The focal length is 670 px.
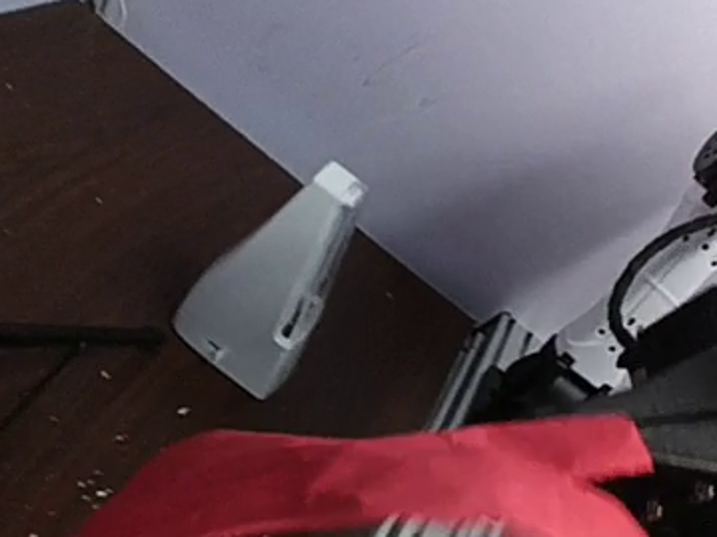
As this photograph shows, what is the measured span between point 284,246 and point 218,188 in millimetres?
263

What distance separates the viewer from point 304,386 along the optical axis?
1.987 feet

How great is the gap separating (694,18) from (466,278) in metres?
0.416

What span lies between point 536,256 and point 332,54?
1.160 ft

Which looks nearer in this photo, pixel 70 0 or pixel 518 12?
pixel 518 12

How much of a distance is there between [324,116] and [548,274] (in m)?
0.344

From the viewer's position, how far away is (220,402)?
54.5 centimetres

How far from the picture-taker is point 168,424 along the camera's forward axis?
50.7cm

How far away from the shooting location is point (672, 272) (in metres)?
0.504

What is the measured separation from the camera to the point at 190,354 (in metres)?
0.564

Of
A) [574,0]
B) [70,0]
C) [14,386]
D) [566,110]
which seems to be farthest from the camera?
[70,0]

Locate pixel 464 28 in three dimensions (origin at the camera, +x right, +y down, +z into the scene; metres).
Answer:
(0.115, -0.272, 0.721)

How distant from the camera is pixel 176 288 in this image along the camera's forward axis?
1.989 feet

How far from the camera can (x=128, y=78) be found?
0.780m

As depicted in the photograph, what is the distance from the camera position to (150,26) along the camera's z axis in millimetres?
894

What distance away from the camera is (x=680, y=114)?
657 mm

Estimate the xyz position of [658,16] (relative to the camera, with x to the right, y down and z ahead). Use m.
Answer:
(0.310, -0.268, 0.624)

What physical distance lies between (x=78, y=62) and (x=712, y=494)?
2.603 ft

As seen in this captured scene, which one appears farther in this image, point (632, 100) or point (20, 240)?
point (632, 100)

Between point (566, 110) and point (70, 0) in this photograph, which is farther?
point (70, 0)

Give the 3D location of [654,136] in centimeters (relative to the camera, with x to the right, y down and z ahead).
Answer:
(32.4, -14.7, 68.0)

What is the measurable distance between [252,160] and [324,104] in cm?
11.9

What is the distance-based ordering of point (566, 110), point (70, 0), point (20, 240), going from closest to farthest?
point (20, 240)
point (566, 110)
point (70, 0)
